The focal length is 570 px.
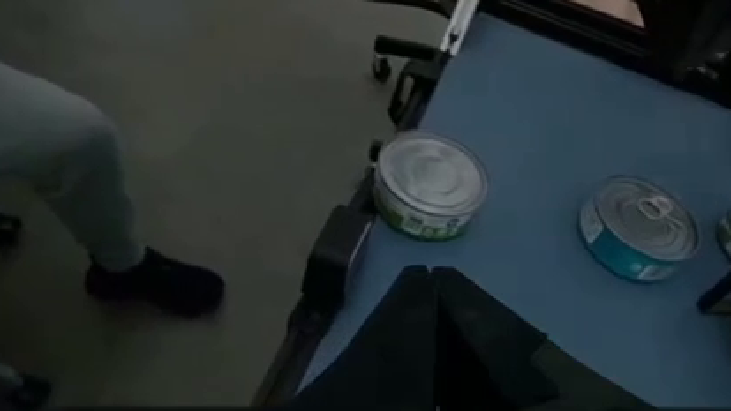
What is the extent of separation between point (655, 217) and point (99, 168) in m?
0.71

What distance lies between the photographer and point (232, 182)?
1478 mm

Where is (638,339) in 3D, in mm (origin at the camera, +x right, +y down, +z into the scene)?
(191, 94, 399)

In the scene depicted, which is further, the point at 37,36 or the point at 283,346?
the point at 37,36

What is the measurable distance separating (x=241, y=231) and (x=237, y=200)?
0.10 metres

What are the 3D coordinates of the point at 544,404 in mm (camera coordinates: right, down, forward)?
(18, 20, 58)

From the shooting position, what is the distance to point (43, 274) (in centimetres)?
122.2

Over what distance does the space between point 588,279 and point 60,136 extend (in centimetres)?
64.3

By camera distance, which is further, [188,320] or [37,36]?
[37,36]

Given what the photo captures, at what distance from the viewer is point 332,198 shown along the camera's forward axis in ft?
4.95

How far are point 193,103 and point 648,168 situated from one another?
1.36m

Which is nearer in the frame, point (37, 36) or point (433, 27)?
point (37, 36)

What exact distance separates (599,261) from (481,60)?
0.24 m

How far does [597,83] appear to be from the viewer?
0.60 meters

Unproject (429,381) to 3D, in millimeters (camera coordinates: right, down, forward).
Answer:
(7, 20, 65)

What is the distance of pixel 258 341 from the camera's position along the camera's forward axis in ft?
4.03

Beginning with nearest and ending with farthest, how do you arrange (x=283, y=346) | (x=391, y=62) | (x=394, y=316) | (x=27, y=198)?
(x=394, y=316) < (x=283, y=346) < (x=27, y=198) < (x=391, y=62)

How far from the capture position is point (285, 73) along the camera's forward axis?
1.79 metres

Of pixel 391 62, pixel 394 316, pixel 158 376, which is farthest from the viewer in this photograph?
pixel 391 62

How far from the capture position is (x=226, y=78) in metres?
1.73

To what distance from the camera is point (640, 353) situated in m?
0.39

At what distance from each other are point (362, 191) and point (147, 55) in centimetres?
153.1

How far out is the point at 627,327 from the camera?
0.40 meters
